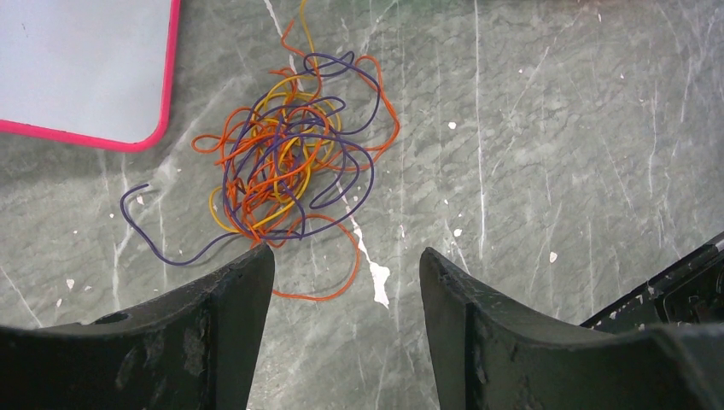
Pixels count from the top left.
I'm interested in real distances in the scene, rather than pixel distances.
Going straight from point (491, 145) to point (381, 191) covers 11.8 cm.
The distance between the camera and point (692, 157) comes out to 42.0 cm.
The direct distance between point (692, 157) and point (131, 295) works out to 57.7 cm.
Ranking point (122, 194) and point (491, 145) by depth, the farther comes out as point (491, 145).
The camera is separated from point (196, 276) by 25.9 cm.
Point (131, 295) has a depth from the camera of 24.5 cm.
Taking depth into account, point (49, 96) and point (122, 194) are 7.4 cm apart.
